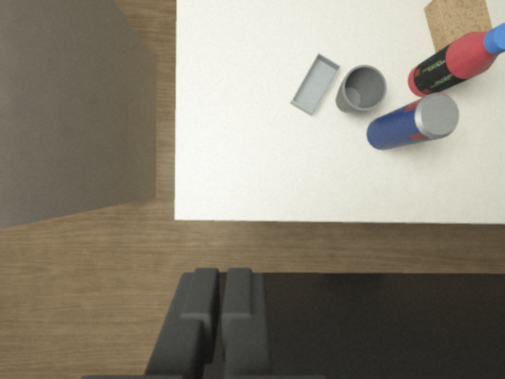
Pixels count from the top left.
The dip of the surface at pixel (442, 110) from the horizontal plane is 0°.
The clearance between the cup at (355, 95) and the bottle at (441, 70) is 7.1 cm.
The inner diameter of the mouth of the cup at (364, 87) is 5.6 cm.
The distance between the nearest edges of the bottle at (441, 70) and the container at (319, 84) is 11.6 cm.
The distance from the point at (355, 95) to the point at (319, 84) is 6.0 cm.
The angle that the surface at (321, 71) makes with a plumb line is 90°.
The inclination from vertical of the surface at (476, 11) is 90°.
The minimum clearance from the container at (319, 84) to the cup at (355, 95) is 1.4 cm.
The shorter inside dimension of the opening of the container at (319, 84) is 3.8 cm.
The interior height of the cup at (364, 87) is 5.5 cm.
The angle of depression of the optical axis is 87°.
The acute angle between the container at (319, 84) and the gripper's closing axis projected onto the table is 61°.
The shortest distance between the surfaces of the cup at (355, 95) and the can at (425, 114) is 2.0 cm.
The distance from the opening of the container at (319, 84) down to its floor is 1.4 cm.
